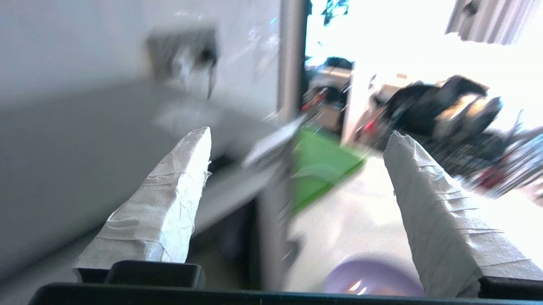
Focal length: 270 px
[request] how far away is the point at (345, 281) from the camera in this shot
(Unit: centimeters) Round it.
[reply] 47
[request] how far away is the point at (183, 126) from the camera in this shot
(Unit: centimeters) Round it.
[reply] 37
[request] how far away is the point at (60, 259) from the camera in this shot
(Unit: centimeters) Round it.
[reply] 19
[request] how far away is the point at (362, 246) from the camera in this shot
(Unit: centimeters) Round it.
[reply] 56
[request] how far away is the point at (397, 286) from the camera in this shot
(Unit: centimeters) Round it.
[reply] 47
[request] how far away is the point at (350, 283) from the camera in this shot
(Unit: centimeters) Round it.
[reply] 47
